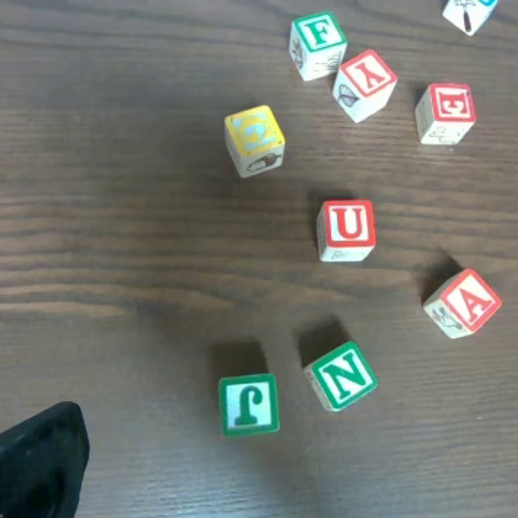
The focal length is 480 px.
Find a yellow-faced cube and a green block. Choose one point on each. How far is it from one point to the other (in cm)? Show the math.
Yellow-faced cube: pixel (254, 132), depth ≈ 29.6 cm
Green block: pixel (247, 391), depth ≈ 25.3 cm
Gap in the image plane ≈ 15.0 cm
Depth gap = 29.6 - 25.3 = 4.3 cm
Total distance = √(gap in the image plane² + depth gap²) = √(15.0² + 4.3²) = 15.6 cm
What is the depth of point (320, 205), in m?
0.322
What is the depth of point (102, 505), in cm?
25.5
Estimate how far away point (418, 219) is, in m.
0.329
